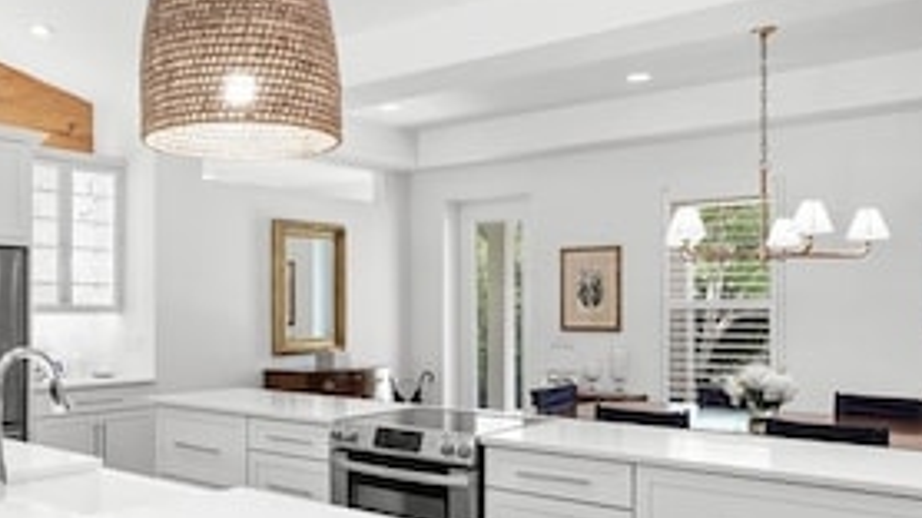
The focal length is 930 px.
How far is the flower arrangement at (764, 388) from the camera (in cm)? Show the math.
Edges: (723, 390), (796, 390)
Real span ≈ 33.3 cm
Span in pixels = 796 - 723 = 73 px
Depth = focal length × real span / span in pixels = 930 × 33.3 / 73 = 424.2 cm
